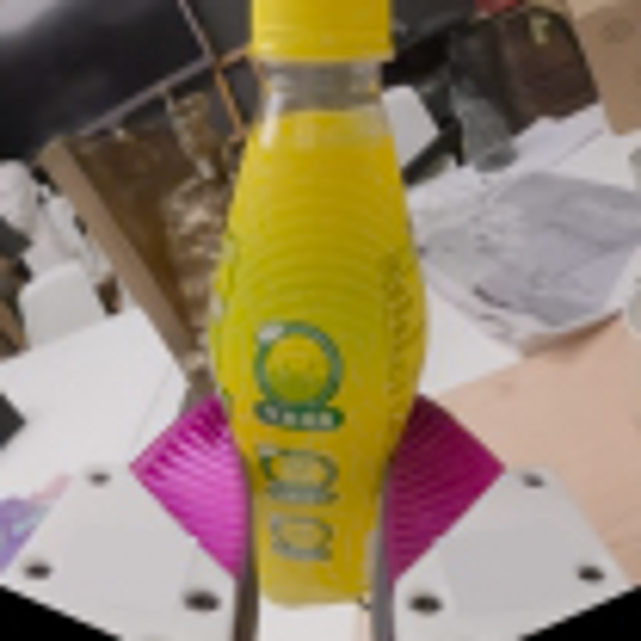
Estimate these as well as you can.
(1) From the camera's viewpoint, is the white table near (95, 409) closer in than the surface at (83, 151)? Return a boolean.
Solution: False
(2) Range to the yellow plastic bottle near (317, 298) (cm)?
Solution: 9.9 cm.
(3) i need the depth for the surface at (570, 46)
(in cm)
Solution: 175.8 cm.
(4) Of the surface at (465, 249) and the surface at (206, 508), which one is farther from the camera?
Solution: The surface at (465, 249).
